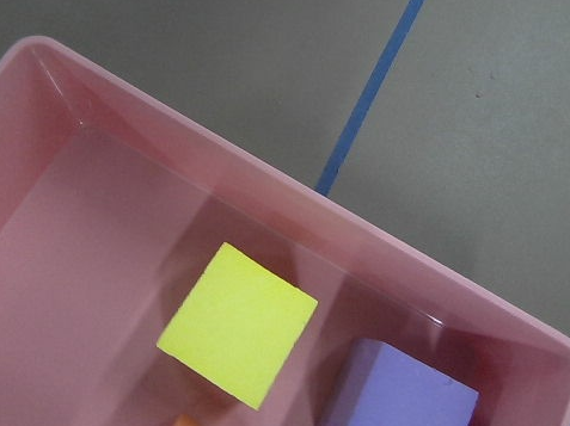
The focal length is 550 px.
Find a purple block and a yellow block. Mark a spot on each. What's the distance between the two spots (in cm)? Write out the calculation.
Purple block: at (388, 391), depth ≈ 29.4 cm
Yellow block: at (240, 320), depth ≈ 28.9 cm
Offset across the image ≈ 8.7 cm
Depth offset = 29.4 - 28.9 = 0.5 cm
Straight-line distance = sqrt(offset across the image^2 + depth offset^2) = sqrt(8.7^2 + 0.5^2) = 8.7 cm
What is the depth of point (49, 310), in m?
0.33
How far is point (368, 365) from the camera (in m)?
0.30
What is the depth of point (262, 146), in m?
0.38
